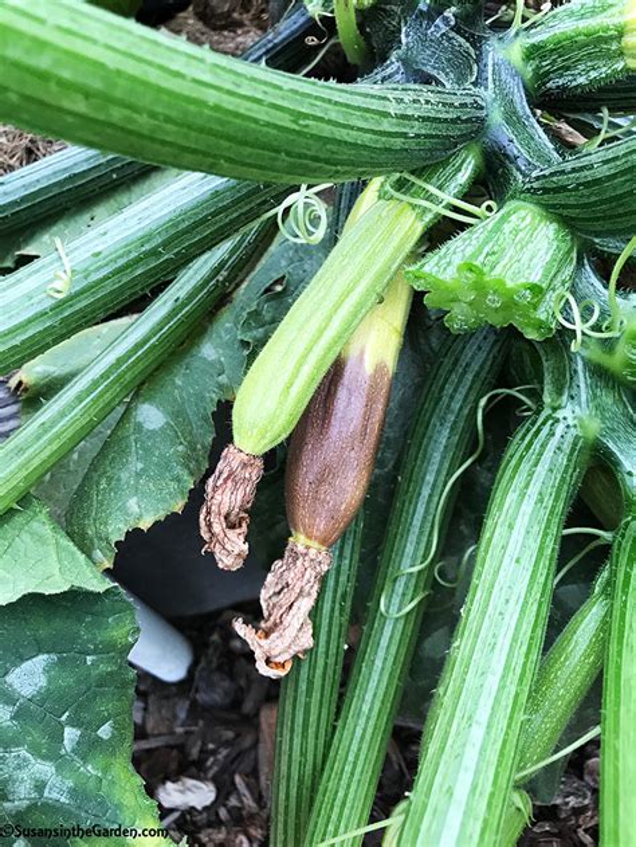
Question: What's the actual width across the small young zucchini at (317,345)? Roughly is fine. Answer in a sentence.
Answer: That'd be about 2 centimeters.

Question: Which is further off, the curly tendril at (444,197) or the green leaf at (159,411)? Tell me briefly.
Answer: The green leaf.

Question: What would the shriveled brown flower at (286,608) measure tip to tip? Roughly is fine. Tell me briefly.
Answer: About 4 centimeters, I think.

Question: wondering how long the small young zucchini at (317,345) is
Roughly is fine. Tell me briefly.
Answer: About 15 centimeters, I think.

